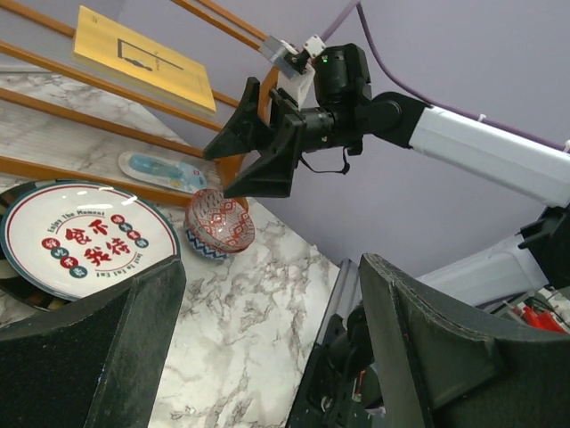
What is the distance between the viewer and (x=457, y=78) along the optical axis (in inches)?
24.41

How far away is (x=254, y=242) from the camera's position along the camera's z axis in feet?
2.23

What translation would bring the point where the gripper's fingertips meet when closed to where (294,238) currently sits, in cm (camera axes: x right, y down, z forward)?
(2.1, 2.5, 62.8)

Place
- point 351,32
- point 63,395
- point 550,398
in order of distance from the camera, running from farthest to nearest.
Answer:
point 351,32, point 63,395, point 550,398

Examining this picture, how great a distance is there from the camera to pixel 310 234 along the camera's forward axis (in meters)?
0.84

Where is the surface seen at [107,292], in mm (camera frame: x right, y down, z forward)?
(-52, 21, 100)

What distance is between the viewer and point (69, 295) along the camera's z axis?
0.36 meters

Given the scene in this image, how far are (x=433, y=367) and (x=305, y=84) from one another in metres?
0.36

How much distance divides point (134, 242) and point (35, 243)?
0.370ft

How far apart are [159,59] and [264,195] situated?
1.118 feet

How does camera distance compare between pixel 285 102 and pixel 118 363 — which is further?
pixel 285 102

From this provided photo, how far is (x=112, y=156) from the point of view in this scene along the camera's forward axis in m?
0.61

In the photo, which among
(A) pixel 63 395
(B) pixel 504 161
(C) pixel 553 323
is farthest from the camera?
(C) pixel 553 323

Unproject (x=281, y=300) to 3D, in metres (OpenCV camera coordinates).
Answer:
(-0.011, 0.143, 0.607)

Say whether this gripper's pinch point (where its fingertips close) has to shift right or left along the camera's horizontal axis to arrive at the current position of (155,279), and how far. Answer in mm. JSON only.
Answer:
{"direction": "left", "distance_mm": 37}

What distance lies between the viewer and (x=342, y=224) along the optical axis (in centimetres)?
81.0

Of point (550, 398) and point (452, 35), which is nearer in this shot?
point (550, 398)

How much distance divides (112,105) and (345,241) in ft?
1.93

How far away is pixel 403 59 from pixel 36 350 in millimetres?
702

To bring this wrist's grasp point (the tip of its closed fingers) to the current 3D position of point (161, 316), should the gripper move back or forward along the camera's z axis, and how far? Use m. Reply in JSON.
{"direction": "back", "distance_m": 0.028}

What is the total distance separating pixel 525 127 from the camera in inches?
24.19

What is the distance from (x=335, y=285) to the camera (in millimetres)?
737

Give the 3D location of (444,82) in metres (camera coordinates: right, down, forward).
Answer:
(0.284, -0.247, 0.629)

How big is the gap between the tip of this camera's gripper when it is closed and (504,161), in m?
0.34

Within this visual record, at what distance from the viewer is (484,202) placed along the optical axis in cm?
69.3

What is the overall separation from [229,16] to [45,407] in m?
0.62

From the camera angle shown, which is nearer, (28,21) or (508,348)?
(508,348)
